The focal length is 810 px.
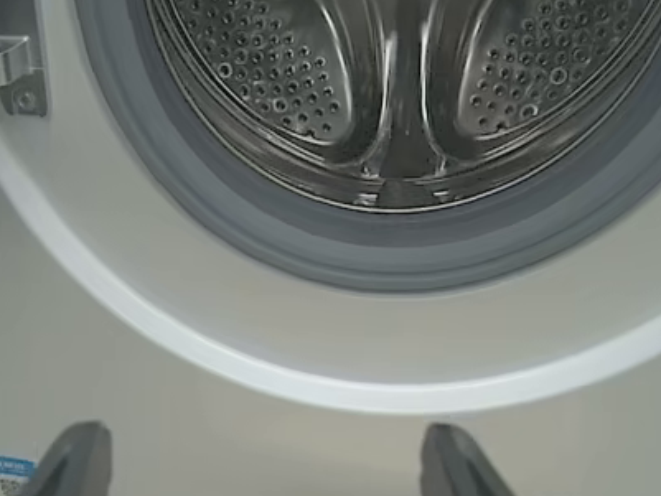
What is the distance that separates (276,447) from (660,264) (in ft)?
0.823

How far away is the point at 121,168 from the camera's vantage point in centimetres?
45.2

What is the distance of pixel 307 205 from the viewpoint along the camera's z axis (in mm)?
472

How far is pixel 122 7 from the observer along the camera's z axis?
1.331 feet

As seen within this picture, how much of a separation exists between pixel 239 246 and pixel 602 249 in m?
0.198

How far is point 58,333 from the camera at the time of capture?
491 millimetres

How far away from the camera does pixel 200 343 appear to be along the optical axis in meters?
0.499

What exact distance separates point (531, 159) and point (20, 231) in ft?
0.947

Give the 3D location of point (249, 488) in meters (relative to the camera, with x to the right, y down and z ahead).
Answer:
(-0.055, 0.164, 0.539)

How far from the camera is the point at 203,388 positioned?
500 mm

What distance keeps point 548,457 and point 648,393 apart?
0.234ft

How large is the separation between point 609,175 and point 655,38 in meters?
0.067

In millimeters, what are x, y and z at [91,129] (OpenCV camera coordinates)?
(-130, -64, 441)

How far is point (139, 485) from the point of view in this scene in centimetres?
54.8

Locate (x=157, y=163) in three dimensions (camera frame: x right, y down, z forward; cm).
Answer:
(-9.4, -4.5, 44.3)

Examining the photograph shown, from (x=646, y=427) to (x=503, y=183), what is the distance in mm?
166

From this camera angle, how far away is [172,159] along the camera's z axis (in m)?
0.442

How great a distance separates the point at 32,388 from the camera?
20.30 inches
